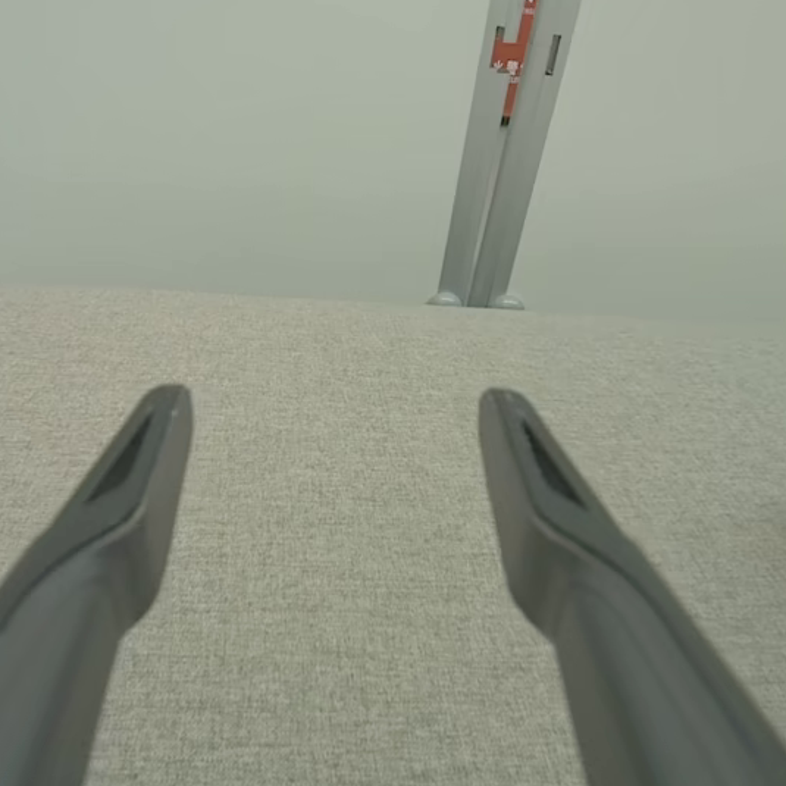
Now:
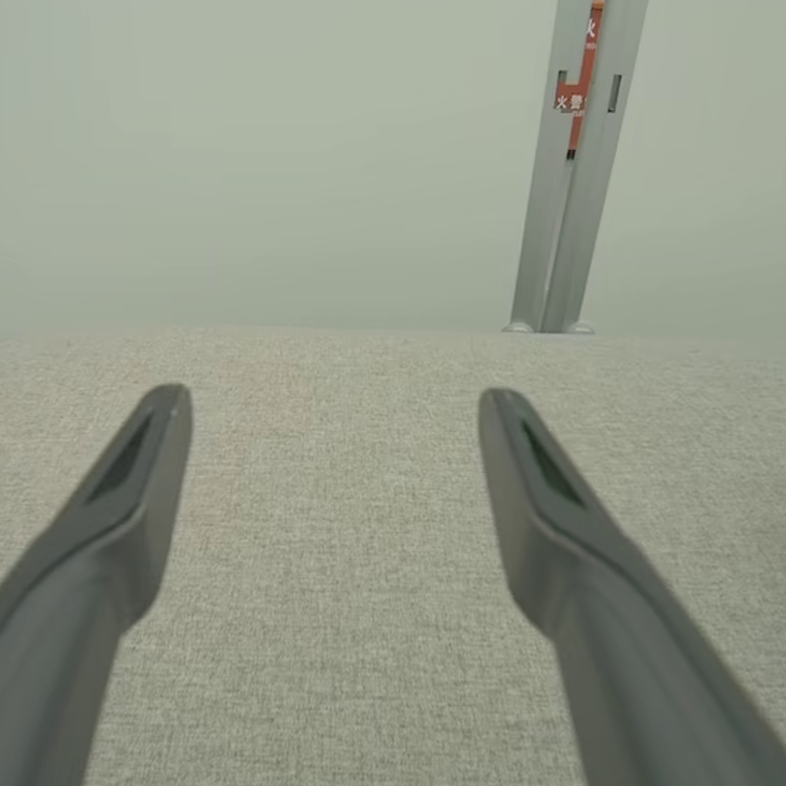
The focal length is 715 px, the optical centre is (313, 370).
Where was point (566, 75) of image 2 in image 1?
[503, 33]
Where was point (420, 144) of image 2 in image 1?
[349, 99]
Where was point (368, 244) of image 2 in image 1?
[290, 205]
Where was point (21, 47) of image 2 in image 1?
out of view
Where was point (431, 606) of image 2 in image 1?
[333, 627]
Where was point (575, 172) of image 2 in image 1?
[509, 136]
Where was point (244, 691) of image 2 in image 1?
[104, 739]
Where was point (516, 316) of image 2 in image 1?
[443, 286]
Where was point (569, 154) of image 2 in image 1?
[503, 120]
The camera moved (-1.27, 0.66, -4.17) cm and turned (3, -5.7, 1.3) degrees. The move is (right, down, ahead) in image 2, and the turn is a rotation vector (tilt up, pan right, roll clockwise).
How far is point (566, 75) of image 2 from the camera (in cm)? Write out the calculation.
In image 1: (503, 33)
Lens distortion: small
Corrected for the turn = (503, 33) rotated by (-3, 5.7, -1.3) degrees = (569, 63)
Disparity in y = 63 − 75 = -12 px
Pixels from centre = 63 − 370 = -307 px
Depth = (focal length × move down − pixels from centre × move ahead) / disparity = (715 × 0.66 − (-307) × (-4.17)) / (-12) = (471.9 − 1280.19) / (-12) = -808.29 / (-12) = 67.4 cm
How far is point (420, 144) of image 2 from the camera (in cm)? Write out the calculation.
In image 1: (349, 99)
Lens distortion: small
Corrected for the turn = (349, 99) rotated by (-3, 5.7, -1.3) degrees = (414, 137)
Disparity in y = 137 − 144 = -7 px, too small to triangulate
Estimated depth ≈ 70.5 cm
